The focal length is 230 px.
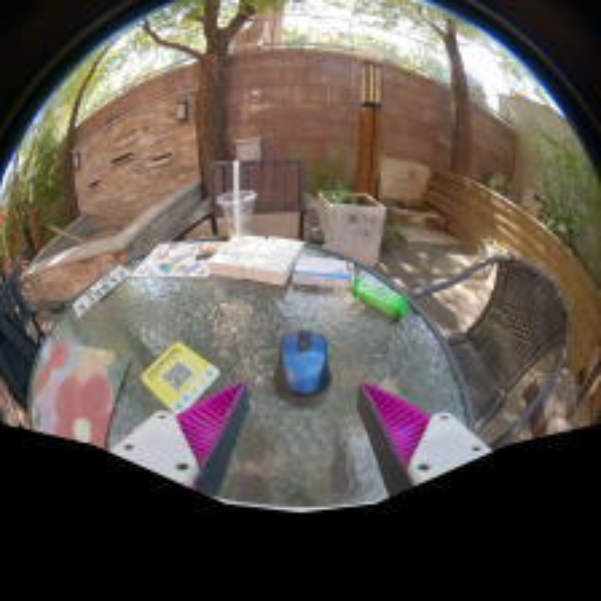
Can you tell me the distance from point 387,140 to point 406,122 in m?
0.490

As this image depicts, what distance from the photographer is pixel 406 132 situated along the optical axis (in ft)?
8.224

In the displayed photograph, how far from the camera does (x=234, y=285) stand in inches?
15.66

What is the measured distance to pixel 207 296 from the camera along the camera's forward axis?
1.229 feet

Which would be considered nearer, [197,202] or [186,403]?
[186,403]

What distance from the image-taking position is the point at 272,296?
0.378 m

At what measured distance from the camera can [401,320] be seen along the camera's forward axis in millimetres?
338

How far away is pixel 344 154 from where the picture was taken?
2772mm

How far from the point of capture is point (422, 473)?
0.209 ft

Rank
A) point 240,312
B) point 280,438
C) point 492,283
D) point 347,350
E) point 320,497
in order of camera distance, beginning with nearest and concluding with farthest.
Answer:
1. point 320,497
2. point 280,438
3. point 347,350
4. point 240,312
5. point 492,283

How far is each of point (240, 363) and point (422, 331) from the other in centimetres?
26.5

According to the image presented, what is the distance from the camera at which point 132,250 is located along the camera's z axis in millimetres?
1360

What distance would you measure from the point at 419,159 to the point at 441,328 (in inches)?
113.69

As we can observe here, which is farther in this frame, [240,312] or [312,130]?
[312,130]

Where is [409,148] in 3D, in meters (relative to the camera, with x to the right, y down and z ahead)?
(1.614, -2.248, 2.674)

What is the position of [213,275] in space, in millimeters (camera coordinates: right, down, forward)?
(-165, -47, 421)

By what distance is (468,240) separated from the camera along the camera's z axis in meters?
2.256

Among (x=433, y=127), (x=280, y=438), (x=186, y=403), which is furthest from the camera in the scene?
(x=433, y=127)

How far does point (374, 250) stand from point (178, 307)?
5.396 ft

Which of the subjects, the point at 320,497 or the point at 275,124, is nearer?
the point at 320,497

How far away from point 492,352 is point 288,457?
826mm

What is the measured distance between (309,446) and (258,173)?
1102mm

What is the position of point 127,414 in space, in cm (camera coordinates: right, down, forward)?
(-21.3, 14.1, 19.9)
